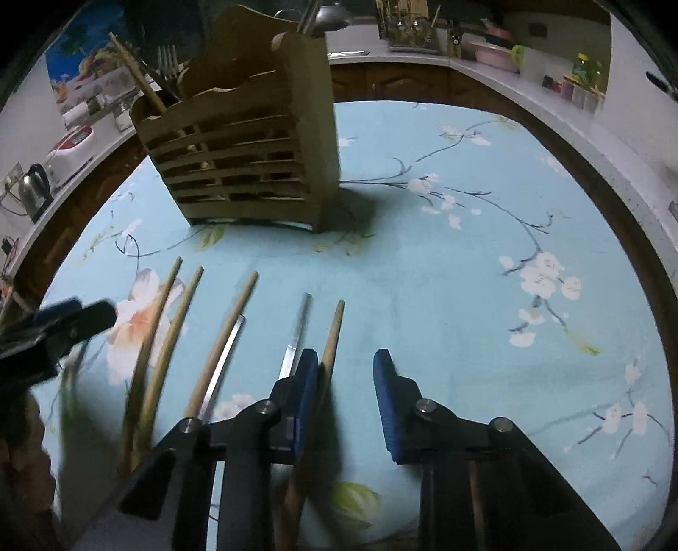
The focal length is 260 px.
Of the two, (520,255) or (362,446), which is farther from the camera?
(520,255)

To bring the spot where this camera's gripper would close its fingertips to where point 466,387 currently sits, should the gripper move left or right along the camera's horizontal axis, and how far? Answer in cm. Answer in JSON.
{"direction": "right", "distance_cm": 5.9}

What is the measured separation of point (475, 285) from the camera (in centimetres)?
14.4

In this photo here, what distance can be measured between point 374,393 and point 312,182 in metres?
0.13

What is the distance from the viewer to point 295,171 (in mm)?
148

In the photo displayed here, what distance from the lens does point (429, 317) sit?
13.6cm

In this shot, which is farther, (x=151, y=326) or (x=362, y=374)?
(x=151, y=326)

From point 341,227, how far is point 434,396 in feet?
0.42

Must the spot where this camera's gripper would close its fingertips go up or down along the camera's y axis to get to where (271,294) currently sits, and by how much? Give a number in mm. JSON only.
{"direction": "up", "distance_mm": 34}

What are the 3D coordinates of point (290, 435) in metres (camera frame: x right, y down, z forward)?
(-0.016, 0.042, 0.066)

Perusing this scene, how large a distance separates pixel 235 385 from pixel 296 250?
96 mm

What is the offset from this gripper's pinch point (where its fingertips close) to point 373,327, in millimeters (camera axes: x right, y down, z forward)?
(14, -17, 8)

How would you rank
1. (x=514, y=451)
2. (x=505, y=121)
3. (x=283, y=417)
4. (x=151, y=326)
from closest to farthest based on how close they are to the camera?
(x=514, y=451) < (x=283, y=417) < (x=151, y=326) < (x=505, y=121)

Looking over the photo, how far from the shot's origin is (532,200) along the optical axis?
0.19 m

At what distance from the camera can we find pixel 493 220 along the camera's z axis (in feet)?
0.58

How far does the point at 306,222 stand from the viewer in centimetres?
18.5

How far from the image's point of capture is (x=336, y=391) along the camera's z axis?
12.0 cm

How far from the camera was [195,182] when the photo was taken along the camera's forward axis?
0.17 metres

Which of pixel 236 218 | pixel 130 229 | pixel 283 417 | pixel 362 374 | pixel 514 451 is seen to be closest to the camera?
pixel 514 451

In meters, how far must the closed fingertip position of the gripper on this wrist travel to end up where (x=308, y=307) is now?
0.04

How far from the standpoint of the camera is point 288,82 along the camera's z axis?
98 mm

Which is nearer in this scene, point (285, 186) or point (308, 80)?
point (308, 80)

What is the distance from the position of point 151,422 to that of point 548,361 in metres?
0.24

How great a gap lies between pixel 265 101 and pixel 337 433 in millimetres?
172

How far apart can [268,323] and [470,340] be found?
0.370 ft

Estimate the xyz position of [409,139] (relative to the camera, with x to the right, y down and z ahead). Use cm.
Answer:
(7.7, -17.9, 26.5)

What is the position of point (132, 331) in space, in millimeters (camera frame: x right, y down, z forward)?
(-164, 31, 151)
